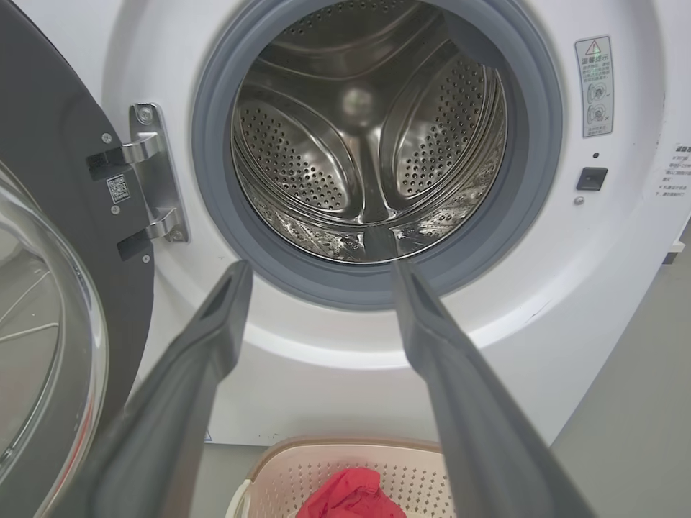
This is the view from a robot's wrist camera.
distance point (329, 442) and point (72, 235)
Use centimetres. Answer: about 37.8 centimetres
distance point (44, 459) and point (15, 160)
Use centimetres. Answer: about 20.6 centimetres
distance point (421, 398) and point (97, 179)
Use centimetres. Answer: about 44.7 centimetres
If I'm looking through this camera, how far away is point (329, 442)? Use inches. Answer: about 18.3 inches
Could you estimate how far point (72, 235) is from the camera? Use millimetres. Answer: about 254 millimetres
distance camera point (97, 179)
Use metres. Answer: about 0.264 metres
